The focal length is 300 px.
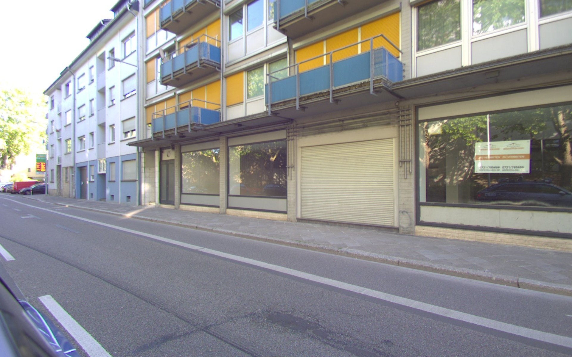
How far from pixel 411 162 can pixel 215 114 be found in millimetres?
8524

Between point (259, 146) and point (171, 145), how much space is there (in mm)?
5983

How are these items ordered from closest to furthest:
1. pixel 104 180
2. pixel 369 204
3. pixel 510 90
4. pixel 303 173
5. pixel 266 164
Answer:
1. pixel 510 90
2. pixel 369 204
3. pixel 303 173
4. pixel 266 164
5. pixel 104 180

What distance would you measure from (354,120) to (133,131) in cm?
1687

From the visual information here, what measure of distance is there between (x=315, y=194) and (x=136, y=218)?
344 inches

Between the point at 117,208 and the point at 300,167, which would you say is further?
the point at 117,208

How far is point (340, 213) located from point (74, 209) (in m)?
19.1

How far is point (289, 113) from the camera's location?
955 cm

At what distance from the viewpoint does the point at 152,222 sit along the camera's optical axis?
41.6 feet

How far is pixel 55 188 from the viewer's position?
34.4m

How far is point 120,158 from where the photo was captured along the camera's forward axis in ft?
69.2

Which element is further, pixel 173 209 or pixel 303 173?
pixel 173 209

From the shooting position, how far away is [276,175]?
21460mm

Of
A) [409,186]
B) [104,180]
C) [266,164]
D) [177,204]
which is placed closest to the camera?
[409,186]

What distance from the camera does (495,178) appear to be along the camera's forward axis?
1808 centimetres

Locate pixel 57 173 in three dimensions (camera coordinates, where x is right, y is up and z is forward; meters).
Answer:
(-25.63, 0.40, 34.07)

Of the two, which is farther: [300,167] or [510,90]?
[300,167]

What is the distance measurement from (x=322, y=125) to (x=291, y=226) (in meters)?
3.38

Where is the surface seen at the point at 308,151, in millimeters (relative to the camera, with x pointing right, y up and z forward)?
(931, 867, 10171)

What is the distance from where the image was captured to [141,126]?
18.6 meters

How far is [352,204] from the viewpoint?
9.05m

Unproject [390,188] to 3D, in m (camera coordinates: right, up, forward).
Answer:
(3.05, -0.29, 8.30)

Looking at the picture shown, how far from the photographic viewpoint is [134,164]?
1969cm
